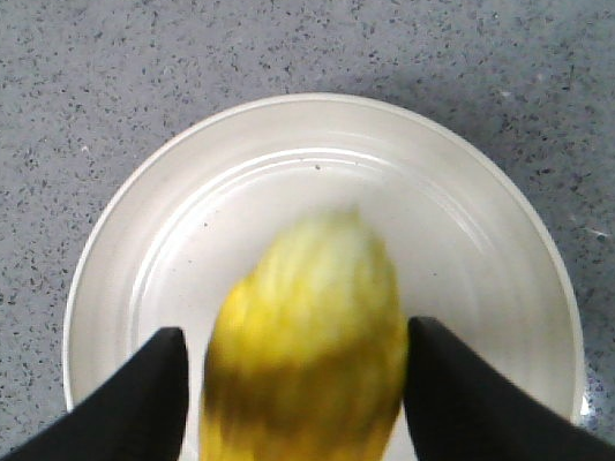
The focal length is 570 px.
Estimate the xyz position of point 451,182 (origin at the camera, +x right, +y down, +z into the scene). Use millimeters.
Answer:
(54, -18, 213)

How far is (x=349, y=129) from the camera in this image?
0.724 ft

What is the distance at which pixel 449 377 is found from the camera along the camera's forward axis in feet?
0.302

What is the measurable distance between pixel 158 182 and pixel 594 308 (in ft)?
0.574

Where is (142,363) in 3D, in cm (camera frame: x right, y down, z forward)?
(-2.9, 2.3, 9.9)

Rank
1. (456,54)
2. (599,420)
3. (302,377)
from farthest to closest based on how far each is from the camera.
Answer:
1. (456,54)
2. (599,420)
3. (302,377)

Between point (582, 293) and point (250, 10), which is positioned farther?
point (250, 10)

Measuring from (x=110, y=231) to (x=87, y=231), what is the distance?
0.035 metres

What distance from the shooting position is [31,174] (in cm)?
26.5

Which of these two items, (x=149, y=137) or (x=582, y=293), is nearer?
(x=582, y=293)

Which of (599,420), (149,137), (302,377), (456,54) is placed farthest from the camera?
(149,137)

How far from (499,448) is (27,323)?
24.0cm

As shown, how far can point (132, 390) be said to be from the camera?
90mm

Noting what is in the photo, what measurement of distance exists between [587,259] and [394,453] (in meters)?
0.103

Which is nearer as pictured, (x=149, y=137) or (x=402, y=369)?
(x=402, y=369)

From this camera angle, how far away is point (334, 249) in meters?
0.120

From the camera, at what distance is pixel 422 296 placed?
0.220 m

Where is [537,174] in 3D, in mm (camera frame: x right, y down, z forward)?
(89, -22, 224)

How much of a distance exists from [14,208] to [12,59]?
74 millimetres

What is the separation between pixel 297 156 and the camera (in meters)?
0.230

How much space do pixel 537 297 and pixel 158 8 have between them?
0.674 feet

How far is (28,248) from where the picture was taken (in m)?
0.262

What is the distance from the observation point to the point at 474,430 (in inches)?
3.21
